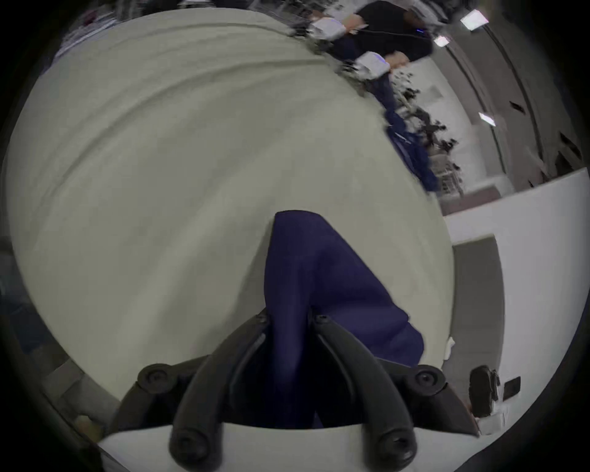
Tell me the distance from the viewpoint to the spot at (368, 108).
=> ~48.5 cm
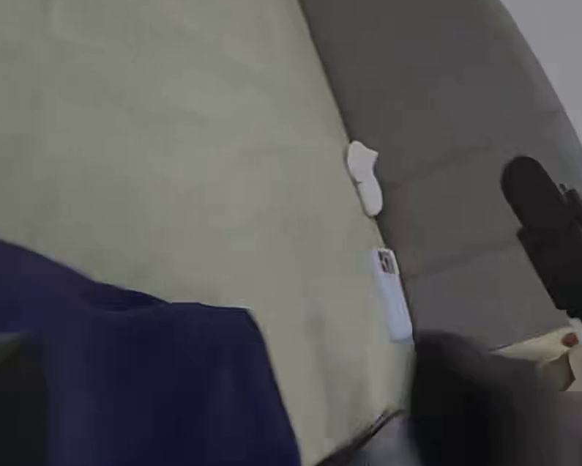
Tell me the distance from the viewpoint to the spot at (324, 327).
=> ~49.6 cm
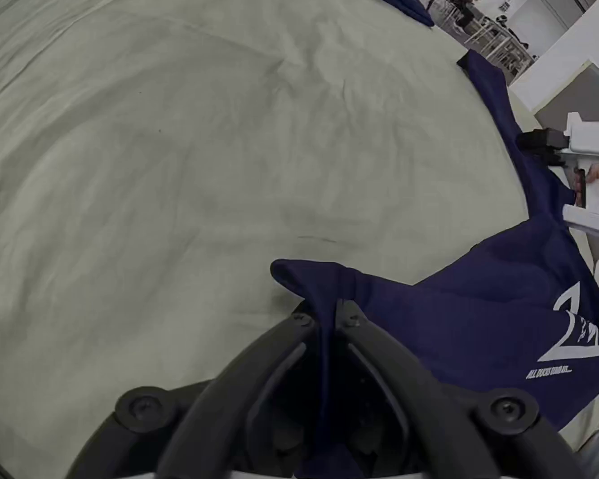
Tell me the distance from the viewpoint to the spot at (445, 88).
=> ~29.5 cm
